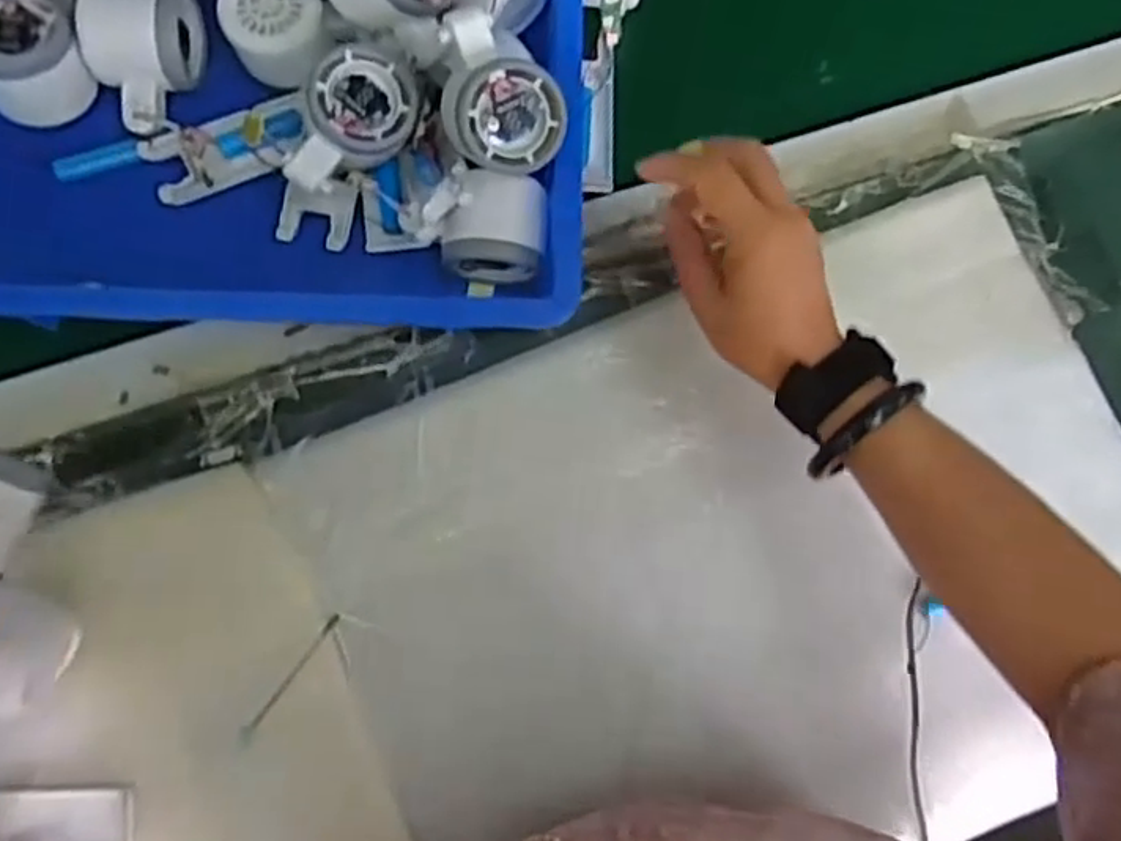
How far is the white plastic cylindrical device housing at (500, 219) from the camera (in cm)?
52.8
